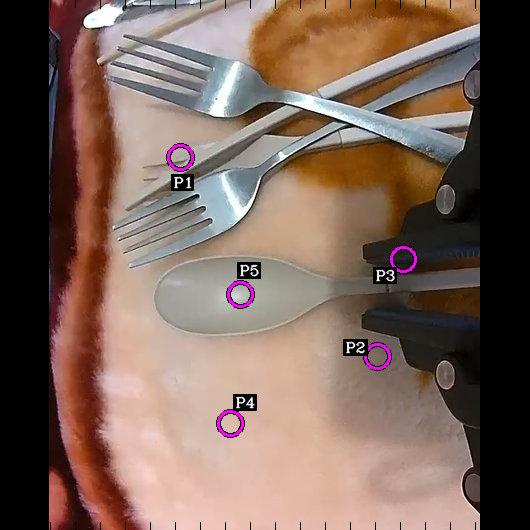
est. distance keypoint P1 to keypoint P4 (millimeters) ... 106
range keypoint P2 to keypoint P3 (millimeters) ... 40
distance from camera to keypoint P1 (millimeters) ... 146
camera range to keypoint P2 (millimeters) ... 120
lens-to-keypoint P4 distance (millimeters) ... 127
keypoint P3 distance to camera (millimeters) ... 98
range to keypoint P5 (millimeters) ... 124
